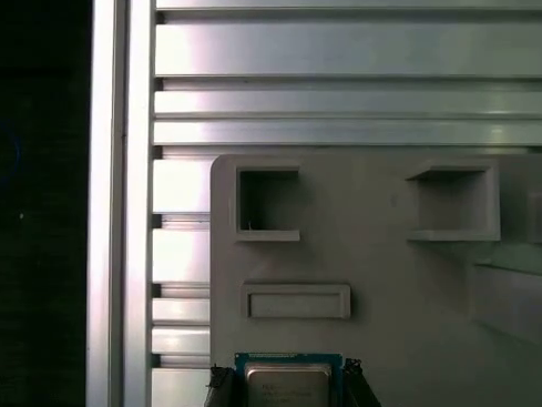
Comparing the spot at pixel <75, 174> and the spot at pixel <458, 154>, the smaller distance from the camera belongs to the spot at pixel <458, 154>.
The z-distance from the camera to the spot at pixel <371, 380> is 23.9cm.
The distance of the spot at pixel <188, 62> from the spot at pixel <269, 304> is about 14.6cm.
Between the spot at pixel <269, 304> and the spot at pixel <41, 170>, the more distant from the lens is the spot at pixel <41, 170>.
